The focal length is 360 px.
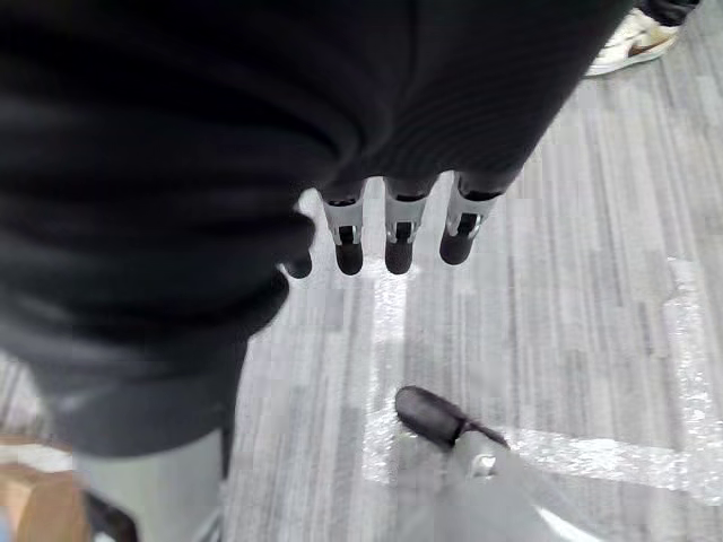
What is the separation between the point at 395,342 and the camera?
1.978 feet

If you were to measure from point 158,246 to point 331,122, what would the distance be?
38mm

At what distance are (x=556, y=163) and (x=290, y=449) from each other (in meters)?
0.663

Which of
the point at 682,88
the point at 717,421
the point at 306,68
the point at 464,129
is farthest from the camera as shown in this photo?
the point at 682,88

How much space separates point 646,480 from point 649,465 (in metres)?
0.021

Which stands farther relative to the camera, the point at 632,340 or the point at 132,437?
the point at 632,340

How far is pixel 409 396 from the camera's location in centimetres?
51.5

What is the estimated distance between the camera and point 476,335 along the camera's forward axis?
0.584 m

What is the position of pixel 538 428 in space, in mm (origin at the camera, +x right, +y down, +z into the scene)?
(297, 212, 547)

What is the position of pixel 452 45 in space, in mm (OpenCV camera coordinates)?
(19, -43, 63)

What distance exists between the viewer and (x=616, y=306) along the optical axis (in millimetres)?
556

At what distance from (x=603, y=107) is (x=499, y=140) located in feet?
2.352

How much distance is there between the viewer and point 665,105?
1.973 ft

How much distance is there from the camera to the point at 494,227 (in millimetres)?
608

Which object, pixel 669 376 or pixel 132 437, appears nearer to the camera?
pixel 132 437

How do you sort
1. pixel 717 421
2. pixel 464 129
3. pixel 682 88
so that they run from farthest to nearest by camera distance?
pixel 682 88
pixel 717 421
pixel 464 129

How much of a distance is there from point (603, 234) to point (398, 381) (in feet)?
1.341

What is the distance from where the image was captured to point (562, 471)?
53.3 centimetres

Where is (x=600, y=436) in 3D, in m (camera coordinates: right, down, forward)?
(0.381, 0.218, 0.532)

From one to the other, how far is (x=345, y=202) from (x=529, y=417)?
1.743ft

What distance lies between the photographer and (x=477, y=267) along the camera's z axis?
1.974 feet

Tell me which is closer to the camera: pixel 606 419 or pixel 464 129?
pixel 464 129

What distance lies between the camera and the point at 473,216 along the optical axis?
17.6cm
